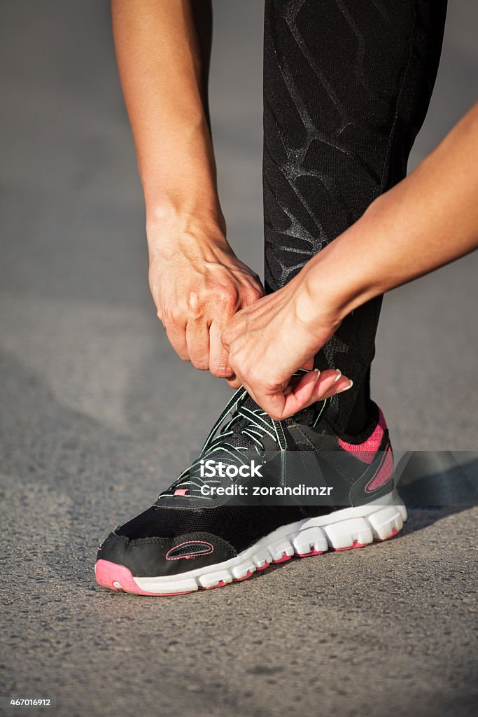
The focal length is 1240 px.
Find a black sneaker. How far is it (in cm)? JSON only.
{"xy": [250, 526], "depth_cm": 94.6}
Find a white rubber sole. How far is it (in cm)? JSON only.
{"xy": [272, 550], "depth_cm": 95.5}
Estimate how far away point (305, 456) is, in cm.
98.6
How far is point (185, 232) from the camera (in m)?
1.002
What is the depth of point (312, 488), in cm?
98.4
